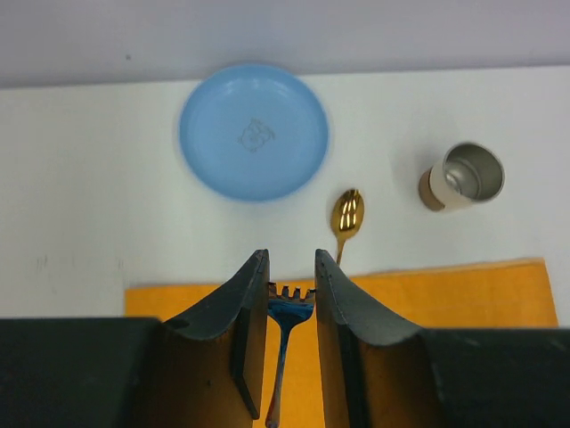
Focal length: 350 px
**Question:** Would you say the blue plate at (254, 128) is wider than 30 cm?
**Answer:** Nope.

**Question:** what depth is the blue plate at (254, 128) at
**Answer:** 48.6 cm.

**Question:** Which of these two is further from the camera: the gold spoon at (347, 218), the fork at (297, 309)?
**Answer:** The gold spoon.

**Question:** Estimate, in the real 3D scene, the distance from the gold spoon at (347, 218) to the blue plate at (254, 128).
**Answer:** 18.0 cm.

